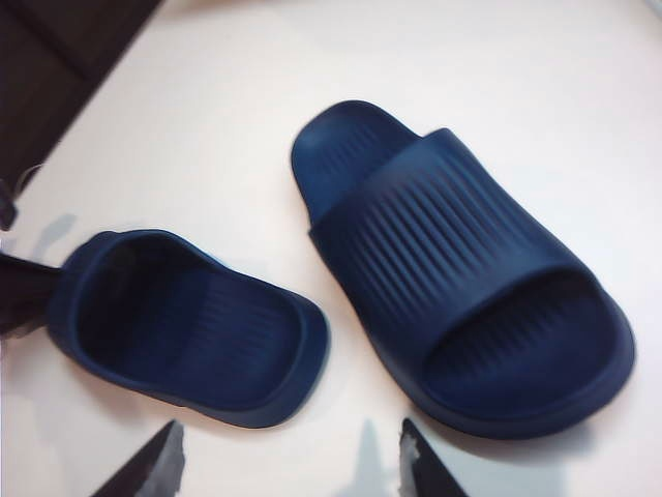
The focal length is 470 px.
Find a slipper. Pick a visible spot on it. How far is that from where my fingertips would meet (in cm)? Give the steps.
Where the fingertips would meet: at (292, 430), depth ~ 9.6 cm
Slipper: at (492, 326), depth ~ 23.7 cm
Forward = object depth - fingertip depth = 23.7 - 9.6 = 14.1 cm
Right of the fingertips ~ 8.7 cm
Down from the fingertips ~ 0.3 cm
Straight-line distance = sqrt(forward**2 + right**2 + down**2) = sqrt(14.1**2 + 8.7**2 + 0.3**2) = 16.6 cm
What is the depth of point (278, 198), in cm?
39.4
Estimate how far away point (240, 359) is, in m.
0.297
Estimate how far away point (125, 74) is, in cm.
67.0
